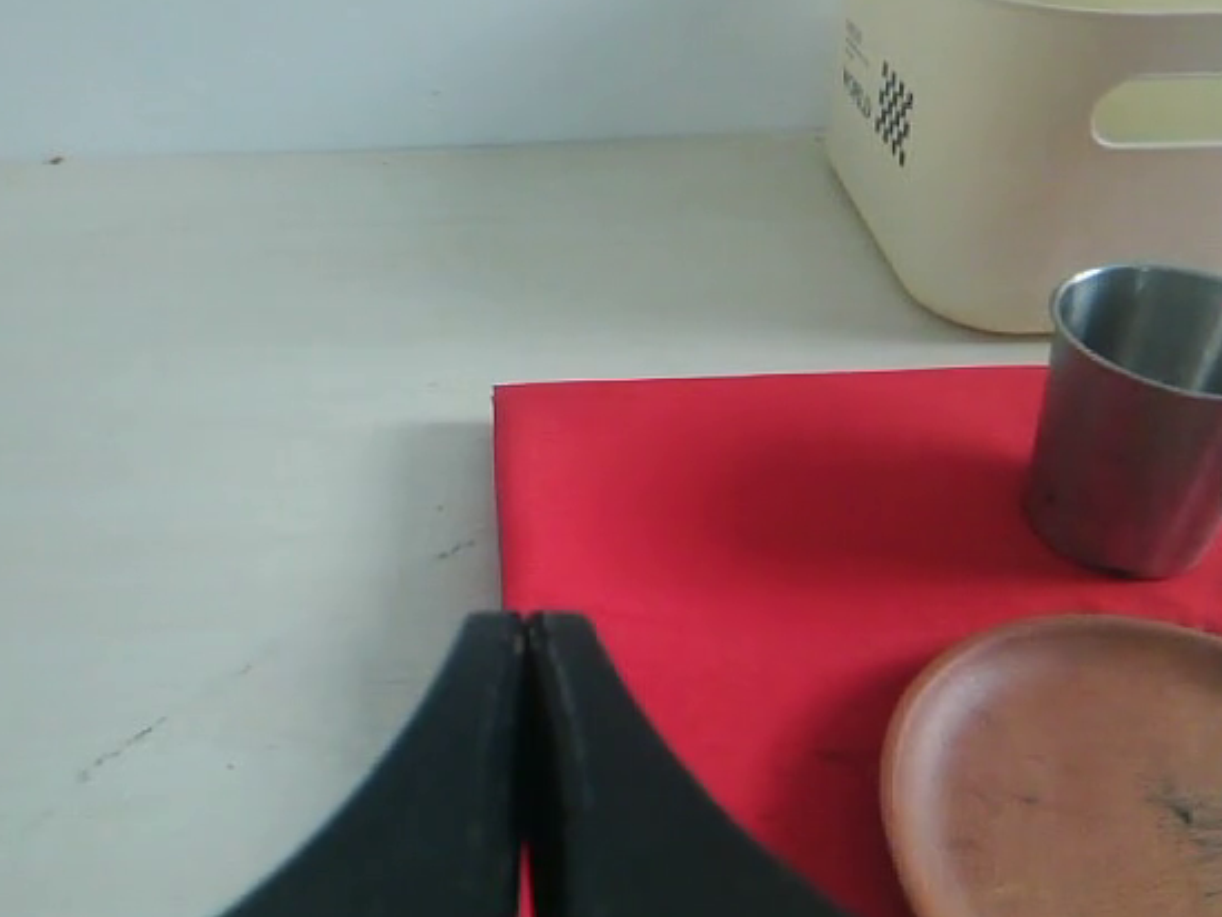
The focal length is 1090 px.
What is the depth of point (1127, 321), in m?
0.35
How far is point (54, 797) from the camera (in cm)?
30.2
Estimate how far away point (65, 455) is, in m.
0.42
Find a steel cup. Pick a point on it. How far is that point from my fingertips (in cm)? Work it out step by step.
Where the fingertips would meet: pixel (536, 692), depth ≈ 12.0 cm
Steel cup: pixel (1136, 419), depth ≈ 31.4 cm
Forward = object depth − fingertip depth = 31.4 − 12.0 = 19.4 cm
Right of the fingertips ≈ 17.3 cm
Down from the fingertips ≈ -2.6 cm
Straight-line distance = √(forward² + right² + down²) = √(19.4² + 17.3² + (-2.6)²) = 26.1 cm
